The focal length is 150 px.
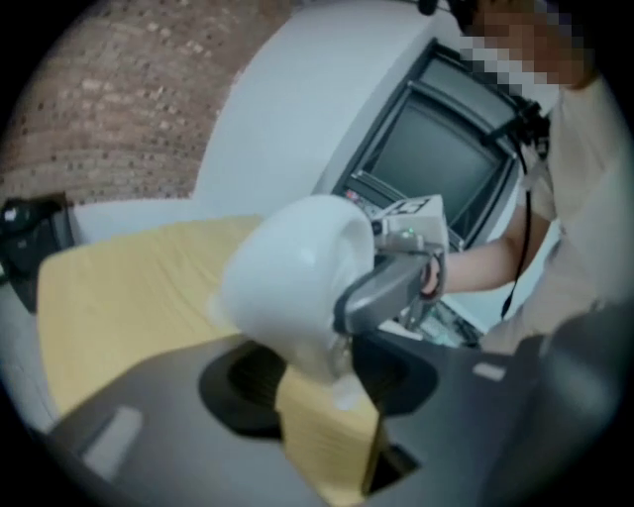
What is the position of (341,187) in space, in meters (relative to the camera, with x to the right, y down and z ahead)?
(0.147, -0.432, 0.930)

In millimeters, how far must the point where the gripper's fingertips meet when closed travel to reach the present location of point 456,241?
1063

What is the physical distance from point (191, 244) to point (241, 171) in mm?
857

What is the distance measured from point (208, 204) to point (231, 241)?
1.108m

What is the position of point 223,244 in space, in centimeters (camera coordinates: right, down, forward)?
(-22.0, -2.1, 31.1)

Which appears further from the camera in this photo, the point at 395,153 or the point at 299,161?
the point at 395,153

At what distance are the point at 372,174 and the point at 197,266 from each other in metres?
1.261

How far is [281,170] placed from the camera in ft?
2.505

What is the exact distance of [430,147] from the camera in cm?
80.3

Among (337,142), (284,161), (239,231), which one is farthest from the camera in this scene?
(284,161)

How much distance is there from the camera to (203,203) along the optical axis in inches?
43.41

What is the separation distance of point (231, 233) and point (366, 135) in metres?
0.962

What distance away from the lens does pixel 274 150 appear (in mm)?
750

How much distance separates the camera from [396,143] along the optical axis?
0.905 metres

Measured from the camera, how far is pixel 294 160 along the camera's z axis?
28.53 inches

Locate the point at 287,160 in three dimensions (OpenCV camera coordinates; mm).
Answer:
(-171, -509, 738)

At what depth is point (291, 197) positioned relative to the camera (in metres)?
0.777

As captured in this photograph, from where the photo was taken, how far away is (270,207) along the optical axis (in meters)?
0.841

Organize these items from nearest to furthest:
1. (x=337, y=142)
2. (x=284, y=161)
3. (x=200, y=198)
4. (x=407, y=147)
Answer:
1. (x=337, y=142)
2. (x=284, y=161)
3. (x=407, y=147)
4. (x=200, y=198)

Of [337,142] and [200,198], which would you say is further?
[200,198]

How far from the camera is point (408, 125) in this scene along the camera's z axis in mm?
810

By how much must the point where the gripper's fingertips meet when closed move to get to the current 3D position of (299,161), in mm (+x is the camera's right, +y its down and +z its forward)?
(-110, -538, 606)

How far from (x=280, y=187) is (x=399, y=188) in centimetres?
87.7

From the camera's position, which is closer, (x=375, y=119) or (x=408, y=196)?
(x=375, y=119)

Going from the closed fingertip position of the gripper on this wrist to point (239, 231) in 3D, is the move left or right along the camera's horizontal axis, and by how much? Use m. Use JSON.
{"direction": "left", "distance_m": 0.226}

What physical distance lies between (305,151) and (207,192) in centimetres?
95.3
